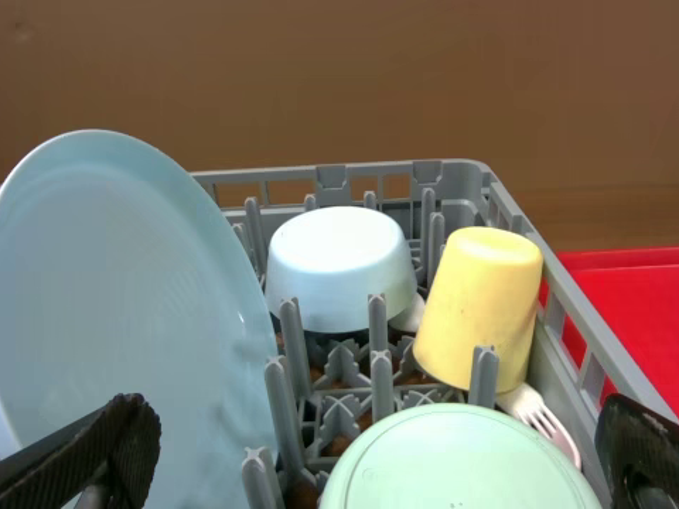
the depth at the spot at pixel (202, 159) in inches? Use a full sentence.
The camera is separated from the spot at pixel (202, 159) by 24.6 inches.
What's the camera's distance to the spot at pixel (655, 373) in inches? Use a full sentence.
The scene depth at the spot at pixel (655, 373) is 12.2 inches.
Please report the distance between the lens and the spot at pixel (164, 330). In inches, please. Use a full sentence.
The camera is separated from the spot at pixel (164, 330) by 9.4 inches.
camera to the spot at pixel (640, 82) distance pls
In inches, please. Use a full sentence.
The spot at pixel (640, 82) lies at roughly 20.8 inches from the camera.
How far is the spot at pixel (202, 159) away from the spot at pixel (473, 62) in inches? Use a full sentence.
The straight-line distance between the spot at pixel (202, 159) and the spot at pixel (473, 62) is 14.4 inches.
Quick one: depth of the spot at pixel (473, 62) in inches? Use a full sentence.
Seen from the camera, the spot at pixel (473, 62) lies at a depth of 21.1 inches.
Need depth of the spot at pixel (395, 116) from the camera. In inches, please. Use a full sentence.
From the look of it, the spot at pixel (395, 116) is 22.6 inches from the camera.
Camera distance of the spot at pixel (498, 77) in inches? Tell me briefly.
The spot at pixel (498, 77) sits 21.3 inches from the camera.
